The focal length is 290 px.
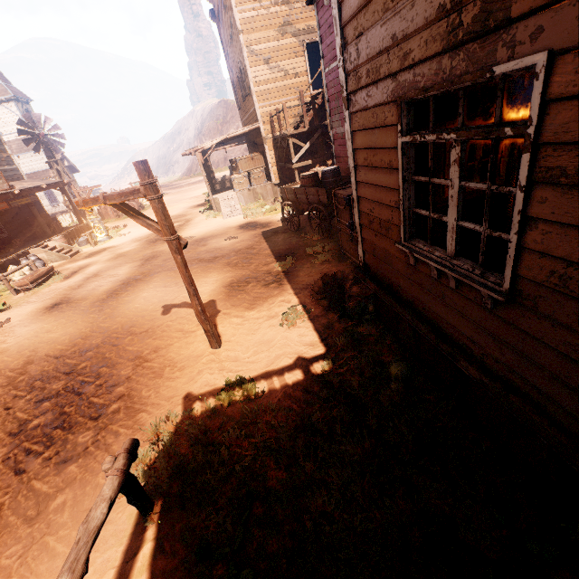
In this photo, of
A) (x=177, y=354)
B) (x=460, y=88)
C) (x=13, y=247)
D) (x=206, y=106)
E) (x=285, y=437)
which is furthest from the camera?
(x=206, y=106)

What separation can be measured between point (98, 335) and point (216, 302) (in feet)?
9.82

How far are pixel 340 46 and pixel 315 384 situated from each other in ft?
14.4

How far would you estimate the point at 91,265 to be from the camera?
43.2 ft

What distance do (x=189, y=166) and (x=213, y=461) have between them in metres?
67.5

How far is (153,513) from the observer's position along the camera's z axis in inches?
124

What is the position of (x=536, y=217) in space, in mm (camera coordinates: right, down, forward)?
(1558, -454, 1829)

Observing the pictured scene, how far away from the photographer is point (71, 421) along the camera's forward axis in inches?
186

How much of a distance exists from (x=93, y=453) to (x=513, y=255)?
5.39m

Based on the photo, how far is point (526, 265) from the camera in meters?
1.99

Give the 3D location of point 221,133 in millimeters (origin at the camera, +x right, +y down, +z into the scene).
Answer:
(-13788, -31501, 58438)

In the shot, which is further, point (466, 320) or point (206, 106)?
point (206, 106)

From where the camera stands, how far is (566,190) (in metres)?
1.63

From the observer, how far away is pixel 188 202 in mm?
25453

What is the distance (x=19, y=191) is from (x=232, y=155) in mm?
46428

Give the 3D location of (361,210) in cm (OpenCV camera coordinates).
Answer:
(107, -117, 429)

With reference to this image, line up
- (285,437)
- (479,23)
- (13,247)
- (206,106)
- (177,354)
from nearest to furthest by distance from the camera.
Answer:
(479,23)
(285,437)
(177,354)
(13,247)
(206,106)

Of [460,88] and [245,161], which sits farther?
[245,161]

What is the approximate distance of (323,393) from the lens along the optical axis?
4016 mm

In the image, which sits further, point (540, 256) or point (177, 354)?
point (177, 354)

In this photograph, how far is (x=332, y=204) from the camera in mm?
9219

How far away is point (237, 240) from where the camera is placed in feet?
38.9

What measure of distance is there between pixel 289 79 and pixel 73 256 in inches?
595
